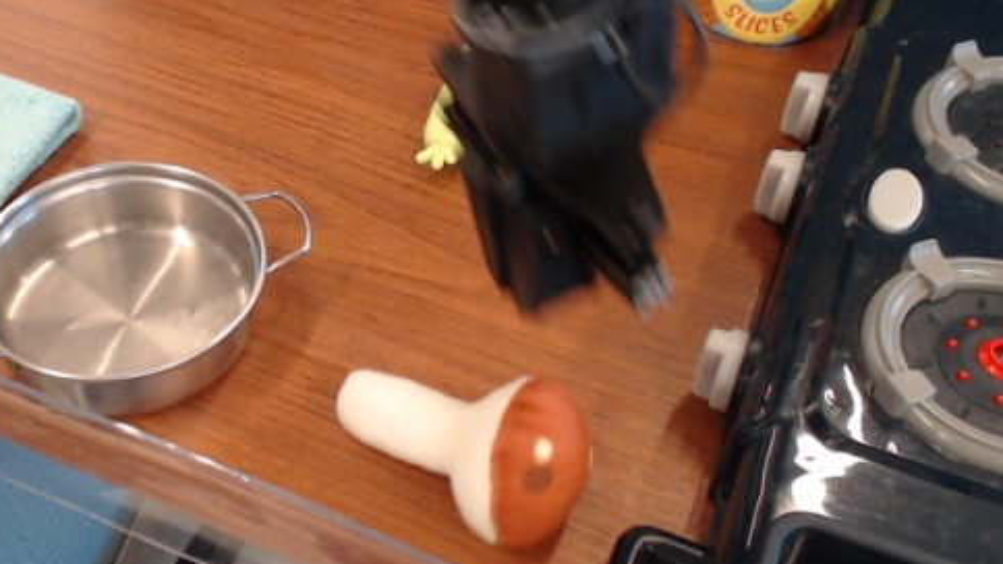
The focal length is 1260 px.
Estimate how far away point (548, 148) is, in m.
0.326
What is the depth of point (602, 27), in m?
0.304
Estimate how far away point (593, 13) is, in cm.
30.2
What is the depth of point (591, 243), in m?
0.335
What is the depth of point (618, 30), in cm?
31.3
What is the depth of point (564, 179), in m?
0.328
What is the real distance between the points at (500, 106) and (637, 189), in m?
0.042
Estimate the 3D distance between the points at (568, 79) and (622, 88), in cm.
1.9
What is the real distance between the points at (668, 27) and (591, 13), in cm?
3.0
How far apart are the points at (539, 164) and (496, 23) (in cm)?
4.3
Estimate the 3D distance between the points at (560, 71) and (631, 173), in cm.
3.5
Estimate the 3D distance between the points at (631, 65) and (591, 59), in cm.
1.4
